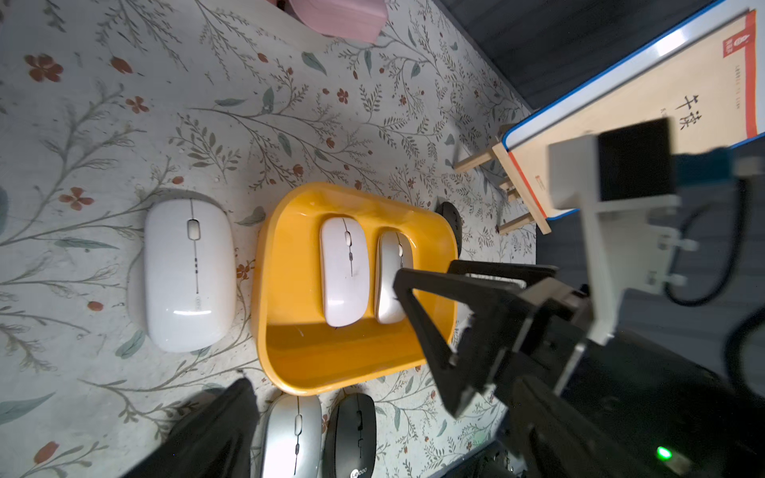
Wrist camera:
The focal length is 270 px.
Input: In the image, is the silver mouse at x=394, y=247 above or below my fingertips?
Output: Above
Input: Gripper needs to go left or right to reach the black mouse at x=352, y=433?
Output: Left
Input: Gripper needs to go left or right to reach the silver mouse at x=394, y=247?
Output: Right
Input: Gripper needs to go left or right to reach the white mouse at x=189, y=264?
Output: Left
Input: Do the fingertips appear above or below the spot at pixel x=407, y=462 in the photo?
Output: Above
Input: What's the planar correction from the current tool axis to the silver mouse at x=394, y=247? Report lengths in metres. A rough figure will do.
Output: Right by 0.02 m and down by 0.07 m
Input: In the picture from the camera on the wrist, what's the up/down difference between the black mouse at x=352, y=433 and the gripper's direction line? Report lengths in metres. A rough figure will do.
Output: Down by 0.21 m
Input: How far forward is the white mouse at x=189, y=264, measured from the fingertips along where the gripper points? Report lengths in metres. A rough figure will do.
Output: Roughly 0.10 m
